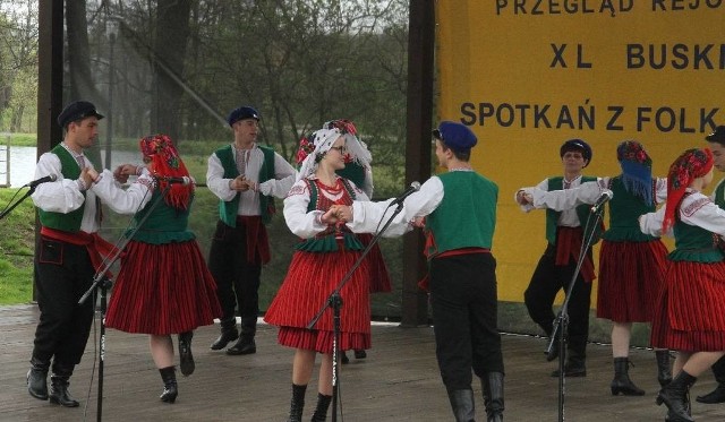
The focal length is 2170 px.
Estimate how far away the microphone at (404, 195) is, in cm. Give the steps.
Edges: (391, 205), (417, 181)
True span across the view ≈ 13.9 cm
Span in pixels = sqrt((417 - 391)^2 + (205 - 181)^2) = 35 px
Depth = focal length * true span / span in pixels = 2170 * 13.9 / 35 = 861.8 cm
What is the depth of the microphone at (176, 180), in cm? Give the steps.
Edges: (158, 179), (195, 182)
True span across the view ≈ 18.3 cm
Span in pixels = sqrt((195 - 158)^2 + (182 - 179)^2) = 37 px
Depth = focal length * true span / span in pixels = 2170 * 18.3 / 37 = 1073.3 cm
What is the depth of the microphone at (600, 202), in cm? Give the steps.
Edges: (610, 190), (593, 212)
True span across the view ≈ 12.3 cm
Span in pixels = sqrt((610 - 593)^2 + (212 - 190)^2) = 28 px
Depth = focal length * true span / span in pixels = 2170 * 12.3 / 28 = 953.2 cm
